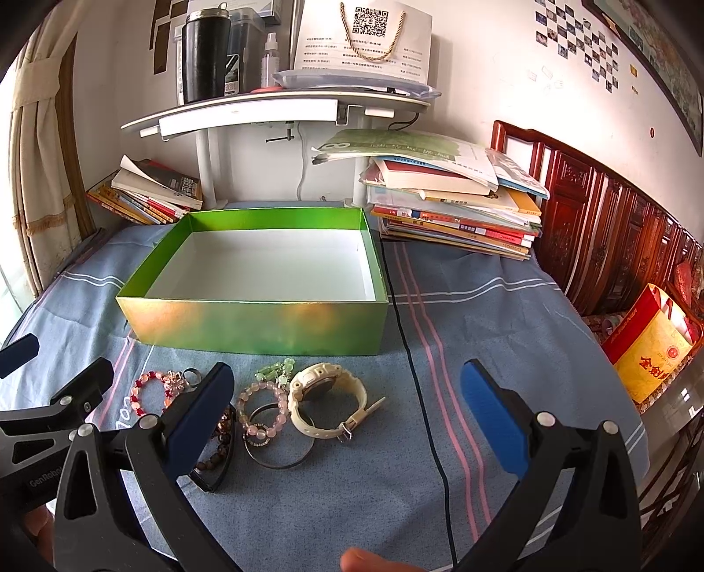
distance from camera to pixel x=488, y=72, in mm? Approximately 430 millimetres.
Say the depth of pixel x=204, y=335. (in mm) Approximately 239 millimetres.
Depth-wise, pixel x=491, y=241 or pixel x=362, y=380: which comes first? Pixel x=362, y=380.
